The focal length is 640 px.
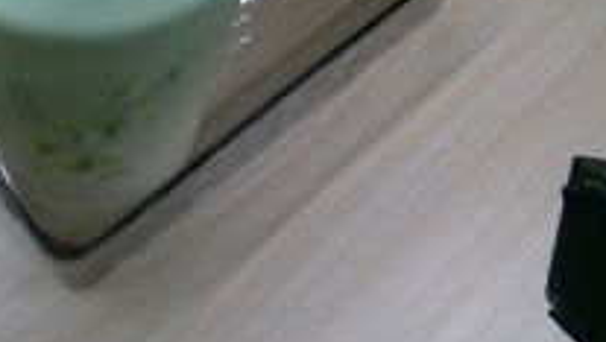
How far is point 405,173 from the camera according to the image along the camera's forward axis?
1.090 feet

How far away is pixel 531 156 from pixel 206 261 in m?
0.180

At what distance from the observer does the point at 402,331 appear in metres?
0.305

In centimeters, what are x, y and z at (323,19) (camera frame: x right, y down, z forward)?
(1.0, -8.3, 35.0)

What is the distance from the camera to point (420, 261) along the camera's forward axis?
12.55 inches

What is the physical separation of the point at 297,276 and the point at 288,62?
0.111 metres

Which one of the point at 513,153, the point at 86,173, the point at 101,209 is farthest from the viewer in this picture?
the point at 513,153

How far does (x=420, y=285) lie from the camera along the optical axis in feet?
1.034

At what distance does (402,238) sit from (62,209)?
0.174 meters

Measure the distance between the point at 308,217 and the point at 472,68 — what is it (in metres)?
0.129

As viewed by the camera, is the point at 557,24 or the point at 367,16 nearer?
the point at 367,16

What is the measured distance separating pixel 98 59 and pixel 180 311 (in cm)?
18.0

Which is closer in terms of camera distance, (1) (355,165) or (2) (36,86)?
(2) (36,86)

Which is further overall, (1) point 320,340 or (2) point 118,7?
(1) point 320,340

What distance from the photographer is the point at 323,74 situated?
0.262 meters

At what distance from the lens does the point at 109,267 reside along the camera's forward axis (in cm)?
26.7

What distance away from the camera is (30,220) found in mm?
201

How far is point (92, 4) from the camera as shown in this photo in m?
0.114

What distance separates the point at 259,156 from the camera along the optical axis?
0.313 metres

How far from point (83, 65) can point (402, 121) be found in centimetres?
23.9

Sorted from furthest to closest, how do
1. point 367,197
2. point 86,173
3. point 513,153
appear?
point 513,153 → point 367,197 → point 86,173

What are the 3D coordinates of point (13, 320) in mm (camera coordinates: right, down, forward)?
(-124, 65, 258)

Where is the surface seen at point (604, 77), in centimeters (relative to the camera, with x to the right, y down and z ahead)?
(16.3, -5.3, 38.6)
